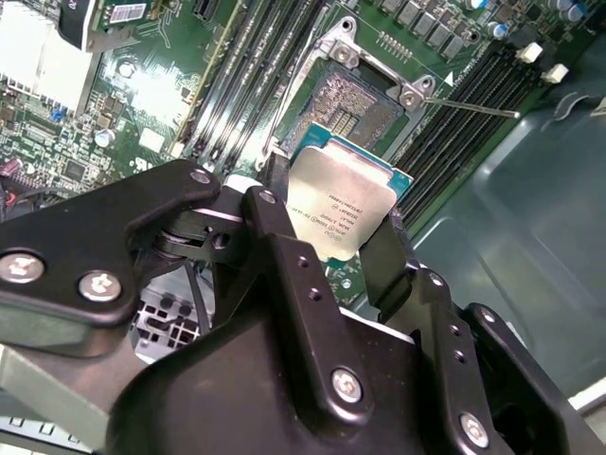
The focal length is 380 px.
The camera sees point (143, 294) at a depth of 12.2 inches.
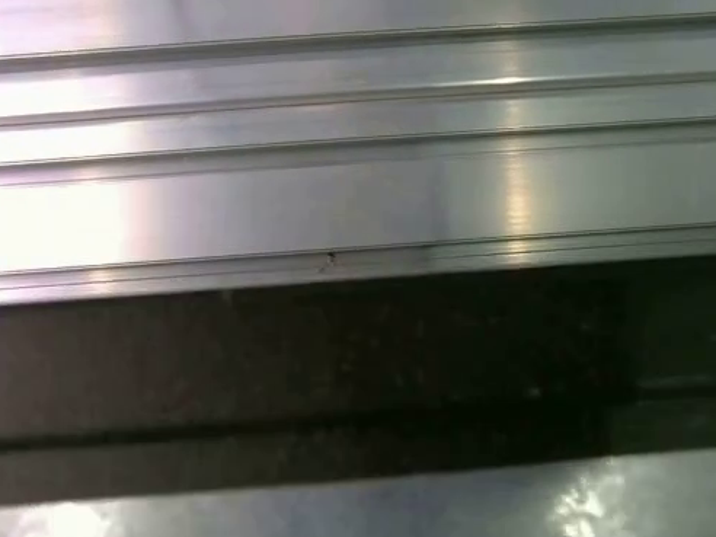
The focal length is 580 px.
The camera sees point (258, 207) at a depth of 8.3 inches.
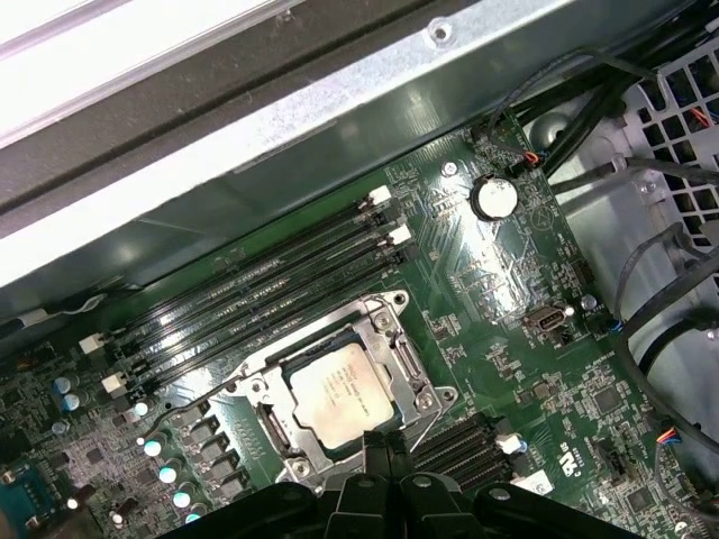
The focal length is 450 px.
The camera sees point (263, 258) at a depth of 8.5 inches.
